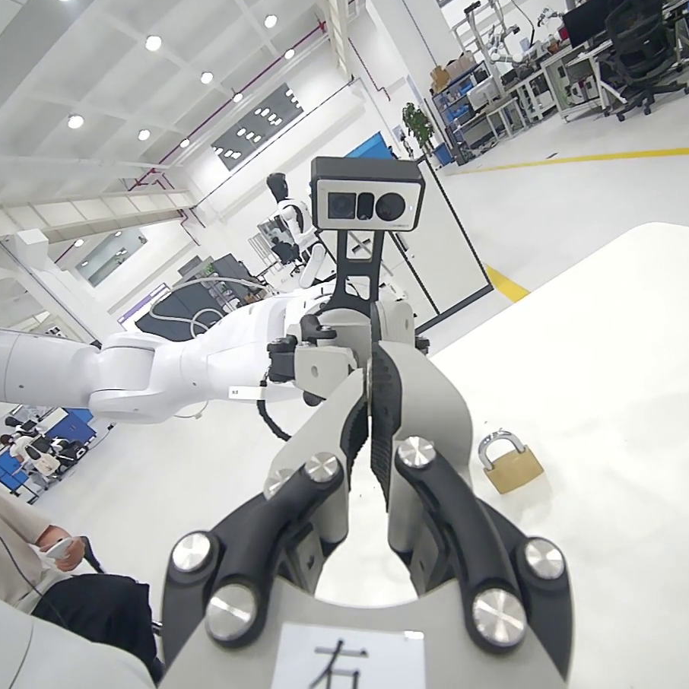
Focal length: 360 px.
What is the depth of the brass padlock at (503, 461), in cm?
31.0
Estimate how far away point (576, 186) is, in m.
2.911
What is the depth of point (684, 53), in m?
3.487
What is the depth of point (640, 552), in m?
0.228
